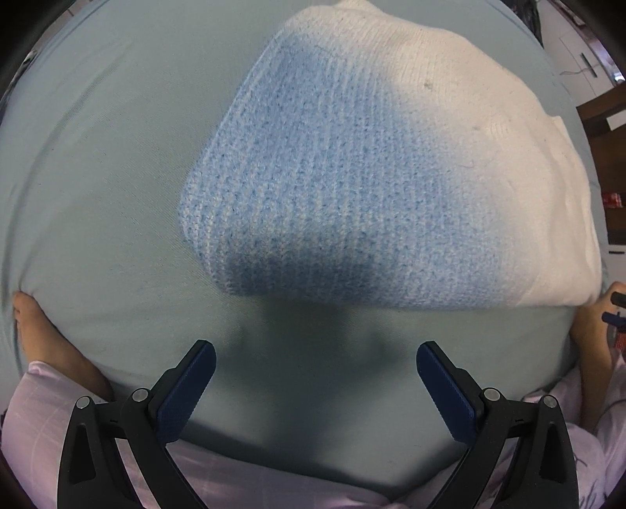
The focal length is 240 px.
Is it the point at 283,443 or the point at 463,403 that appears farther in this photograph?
the point at 283,443

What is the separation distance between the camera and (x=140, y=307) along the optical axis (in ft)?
0.539

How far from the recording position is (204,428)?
0.182 meters

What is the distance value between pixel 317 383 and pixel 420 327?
100 millimetres

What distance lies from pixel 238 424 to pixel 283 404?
53 millimetres

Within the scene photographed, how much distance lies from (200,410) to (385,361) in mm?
178

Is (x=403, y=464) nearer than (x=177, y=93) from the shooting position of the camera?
No

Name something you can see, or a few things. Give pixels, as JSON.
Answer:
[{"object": "teal sheet", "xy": [110, 196]}]

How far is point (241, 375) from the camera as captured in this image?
7.11 inches

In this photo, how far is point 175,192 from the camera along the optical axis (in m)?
0.159

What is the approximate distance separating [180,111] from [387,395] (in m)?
0.318

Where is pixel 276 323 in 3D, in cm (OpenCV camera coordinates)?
(-3.1, 4.1, 17.9)

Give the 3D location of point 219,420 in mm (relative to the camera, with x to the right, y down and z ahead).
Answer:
(-93, 143, 183)

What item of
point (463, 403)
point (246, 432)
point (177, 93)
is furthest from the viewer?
point (246, 432)

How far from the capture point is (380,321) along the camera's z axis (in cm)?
18.6

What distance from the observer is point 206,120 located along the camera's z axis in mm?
155

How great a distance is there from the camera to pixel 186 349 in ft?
0.567

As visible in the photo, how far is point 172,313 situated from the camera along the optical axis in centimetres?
16.9
